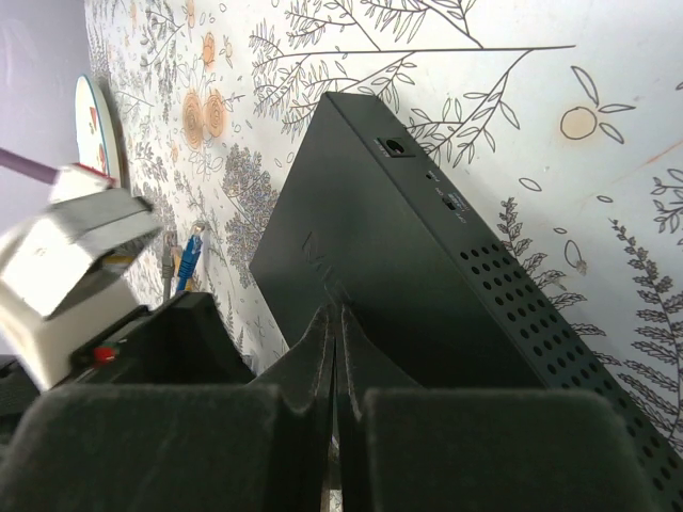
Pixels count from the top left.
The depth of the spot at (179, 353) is 8.1 inches.
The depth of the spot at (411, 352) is 5.0 inches.
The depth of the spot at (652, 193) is 3.7 inches.
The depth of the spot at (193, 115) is 11.6 inches.
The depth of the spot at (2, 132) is 22.1 inches.
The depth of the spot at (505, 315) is 4.1 inches.
